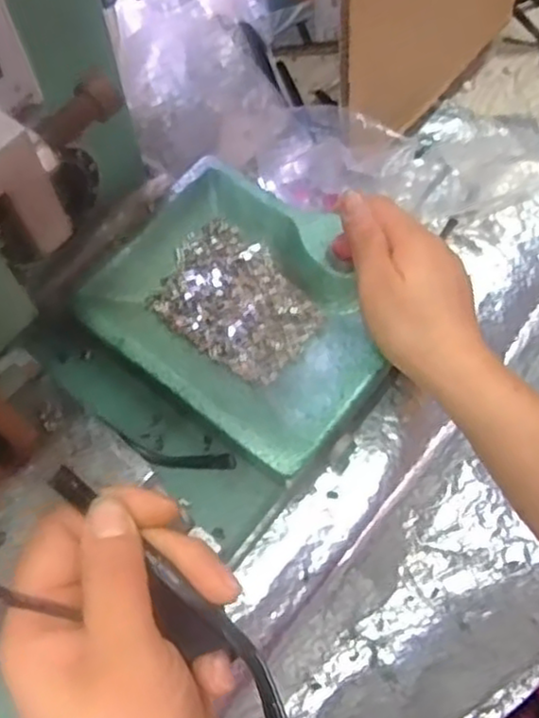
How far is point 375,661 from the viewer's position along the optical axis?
525 millimetres

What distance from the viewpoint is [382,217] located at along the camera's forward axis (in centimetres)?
42.2

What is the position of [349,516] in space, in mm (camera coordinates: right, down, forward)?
(53, 105, 459)

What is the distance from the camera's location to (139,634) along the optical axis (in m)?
0.22

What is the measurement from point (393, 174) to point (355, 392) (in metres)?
0.23

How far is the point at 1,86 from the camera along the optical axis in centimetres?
32.1

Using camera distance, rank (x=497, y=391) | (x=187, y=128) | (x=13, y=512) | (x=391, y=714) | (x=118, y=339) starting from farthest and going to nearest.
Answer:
(x=187, y=128) → (x=391, y=714) → (x=118, y=339) → (x=497, y=391) → (x=13, y=512)

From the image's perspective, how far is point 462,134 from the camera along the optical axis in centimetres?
57.5

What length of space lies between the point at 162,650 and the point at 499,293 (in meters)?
0.40

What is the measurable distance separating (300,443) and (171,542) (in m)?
0.16

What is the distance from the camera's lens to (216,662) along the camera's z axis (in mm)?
239

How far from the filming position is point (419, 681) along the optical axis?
49.3cm

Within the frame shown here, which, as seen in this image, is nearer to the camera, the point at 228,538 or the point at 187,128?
the point at 228,538

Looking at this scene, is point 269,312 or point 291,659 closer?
point 269,312

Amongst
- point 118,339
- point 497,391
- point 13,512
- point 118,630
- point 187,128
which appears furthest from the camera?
point 187,128

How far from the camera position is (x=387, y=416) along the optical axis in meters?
0.48

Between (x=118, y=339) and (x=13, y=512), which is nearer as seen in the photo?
(x=13, y=512)

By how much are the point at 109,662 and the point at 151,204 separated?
32.2 cm

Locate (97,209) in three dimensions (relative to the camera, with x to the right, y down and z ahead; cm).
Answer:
(-10.7, -9.3, 44.5)

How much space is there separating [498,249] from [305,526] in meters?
0.27

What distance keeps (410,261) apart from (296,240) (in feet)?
0.28

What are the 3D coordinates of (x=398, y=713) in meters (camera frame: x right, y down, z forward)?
(0.090, 0.247, 0.475)

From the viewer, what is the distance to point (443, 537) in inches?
21.71
